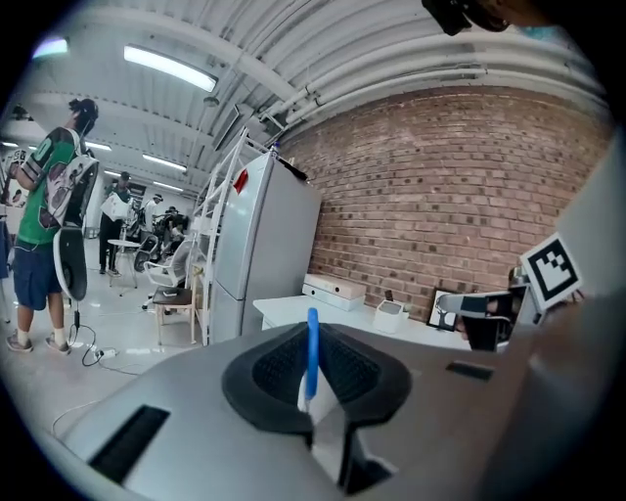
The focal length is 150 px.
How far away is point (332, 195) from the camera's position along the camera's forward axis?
3.905 feet

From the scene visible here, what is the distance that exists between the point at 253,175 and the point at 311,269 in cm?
81.8

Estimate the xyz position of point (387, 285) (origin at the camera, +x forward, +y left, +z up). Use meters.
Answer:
(0.819, -0.457, -0.207)

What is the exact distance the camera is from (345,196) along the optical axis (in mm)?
1101

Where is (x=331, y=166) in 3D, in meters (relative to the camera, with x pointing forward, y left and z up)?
(1.239, -0.177, 0.770)

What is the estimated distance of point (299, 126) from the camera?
1.719 m

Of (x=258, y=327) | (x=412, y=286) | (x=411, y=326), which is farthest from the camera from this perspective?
(x=258, y=327)

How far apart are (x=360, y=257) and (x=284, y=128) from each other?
1897mm

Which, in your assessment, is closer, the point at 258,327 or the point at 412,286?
the point at 412,286

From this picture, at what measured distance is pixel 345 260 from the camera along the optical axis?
1.028 meters

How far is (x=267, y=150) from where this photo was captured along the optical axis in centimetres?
126.1

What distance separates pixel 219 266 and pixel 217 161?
3608 mm

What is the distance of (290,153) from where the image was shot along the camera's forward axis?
5.665 feet

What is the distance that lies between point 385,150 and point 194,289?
188.5 centimetres

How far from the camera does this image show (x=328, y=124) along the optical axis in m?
1.360

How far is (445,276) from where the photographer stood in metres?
0.619

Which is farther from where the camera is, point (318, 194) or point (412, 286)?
point (318, 194)
